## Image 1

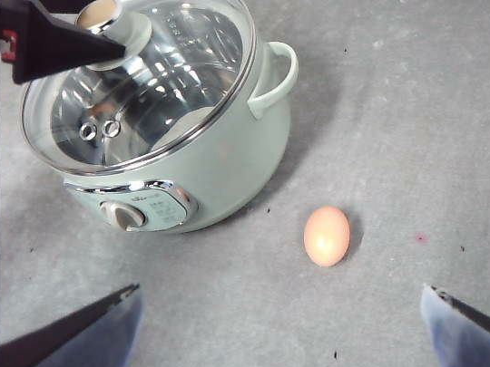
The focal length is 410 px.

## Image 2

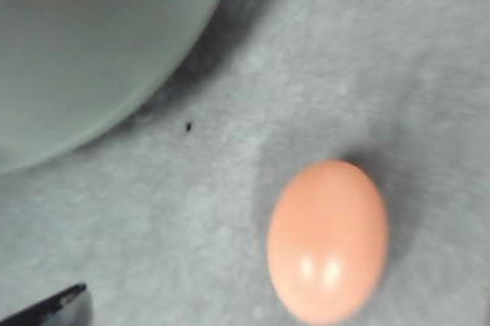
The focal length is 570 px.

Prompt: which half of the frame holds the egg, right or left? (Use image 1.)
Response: right

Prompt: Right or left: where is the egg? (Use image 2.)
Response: right

